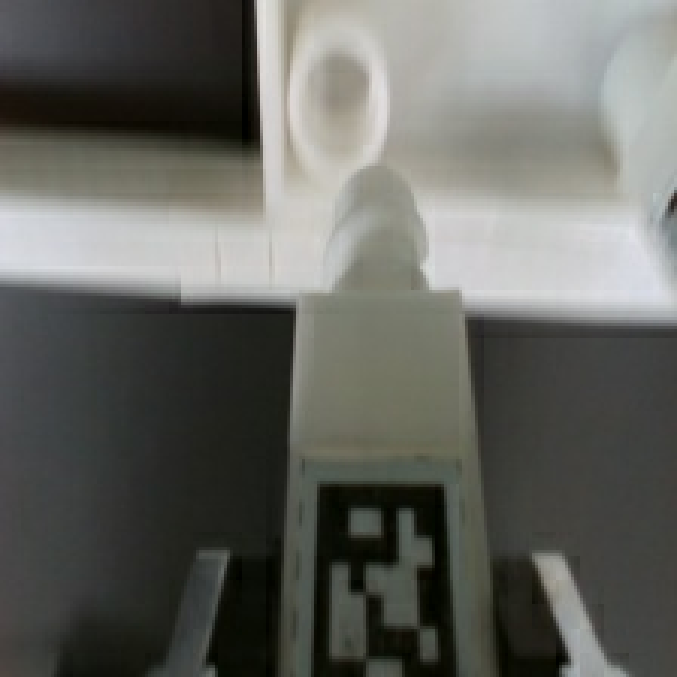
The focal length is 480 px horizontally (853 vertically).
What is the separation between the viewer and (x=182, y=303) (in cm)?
22.1

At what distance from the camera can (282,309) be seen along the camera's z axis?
0.221 m

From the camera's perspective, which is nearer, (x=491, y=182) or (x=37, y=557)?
(x=491, y=182)

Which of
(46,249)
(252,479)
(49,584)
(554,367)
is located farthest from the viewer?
(49,584)

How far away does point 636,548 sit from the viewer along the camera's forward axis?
0.939 ft

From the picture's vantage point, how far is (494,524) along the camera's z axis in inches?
11.00

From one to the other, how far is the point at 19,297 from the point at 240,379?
101 millimetres

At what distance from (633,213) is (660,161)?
13mm

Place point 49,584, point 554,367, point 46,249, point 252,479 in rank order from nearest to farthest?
point 46,249, point 554,367, point 252,479, point 49,584

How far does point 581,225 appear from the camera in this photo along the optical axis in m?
0.174

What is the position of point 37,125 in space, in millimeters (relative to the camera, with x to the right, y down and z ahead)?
(-121, -46, 190)

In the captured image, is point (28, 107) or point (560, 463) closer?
point (28, 107)

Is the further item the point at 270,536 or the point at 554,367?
the point at 270,536

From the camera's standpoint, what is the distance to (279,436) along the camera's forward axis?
0.830 ft

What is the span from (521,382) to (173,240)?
0.167m

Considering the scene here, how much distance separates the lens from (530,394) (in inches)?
9.51

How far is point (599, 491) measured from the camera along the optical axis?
0.267 meters

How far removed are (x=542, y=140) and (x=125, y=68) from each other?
6.38 inches

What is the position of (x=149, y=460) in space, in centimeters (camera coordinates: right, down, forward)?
(-10.6, 3.9, 26.2)

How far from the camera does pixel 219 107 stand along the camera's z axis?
0.610ft

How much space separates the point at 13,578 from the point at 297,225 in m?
0.257

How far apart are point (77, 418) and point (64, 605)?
0.354 ft

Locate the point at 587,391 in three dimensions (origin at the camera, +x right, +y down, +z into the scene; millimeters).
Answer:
(122, 16, 240)
